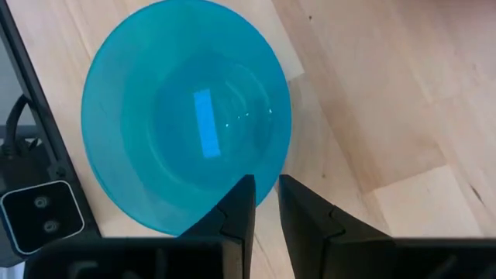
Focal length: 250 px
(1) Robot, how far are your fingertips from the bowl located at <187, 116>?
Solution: ~86mm.
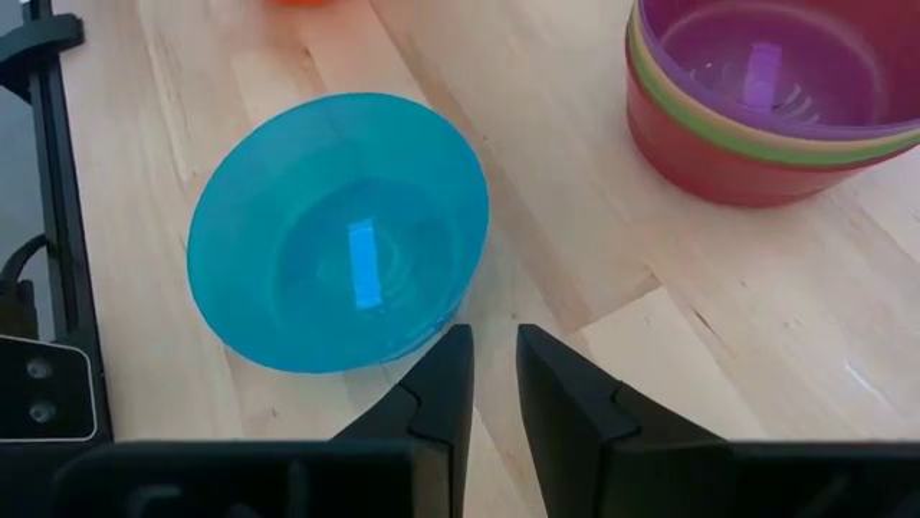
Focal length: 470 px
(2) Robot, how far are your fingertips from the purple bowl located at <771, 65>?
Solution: ~212mm.
